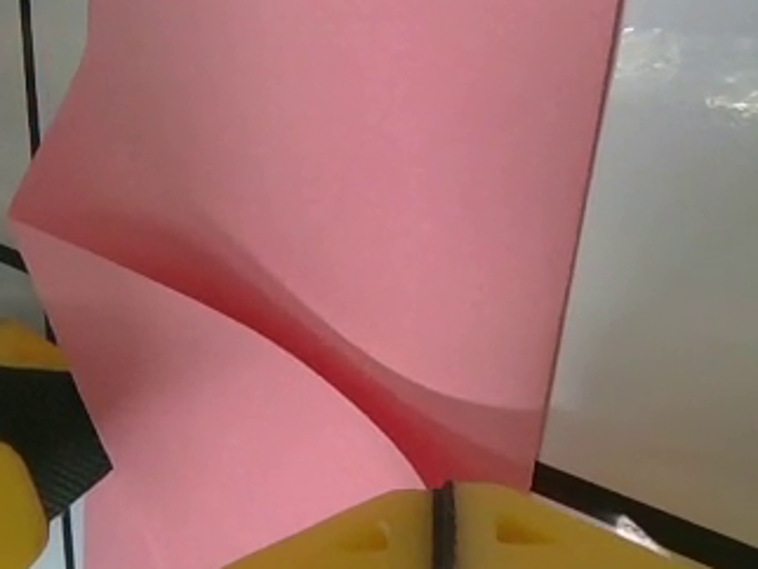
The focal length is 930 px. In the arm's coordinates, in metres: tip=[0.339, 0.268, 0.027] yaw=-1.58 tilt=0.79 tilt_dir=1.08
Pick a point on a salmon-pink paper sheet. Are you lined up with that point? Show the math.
Salmon-pink paper sheet: at (297, 210)
Going straight down, the gripper lands at: (534, 490)
Gap right in the picture ≈ -0.037 m
Gap up in the picture ≈ 0.029 m
Picture right, in the arm's axes = (cos(yaw), sin(yaw)) = (cos(-1.58), sin(-1.58)) = (-0.009, -1.000)
Picture up, in the arm's axes = (-sin(yaw), cos(yaw)) = (1.000, -0.009)
Move = gap right × picture right + gap up × picture up = -0.037 × (-0.009, -1.000) + 0.029 × (1.000, -0.009) = (0.029, 0.037) m
Target = tip + move = (0.339, 0.268) + (0.029, 0.037) = (0.368, 0.305) m
Length of the move = √(0.029² + 0.037²) = 0.047 m
Lined up (within 0.02 m)? 0.047 ≥ 0.02, so no
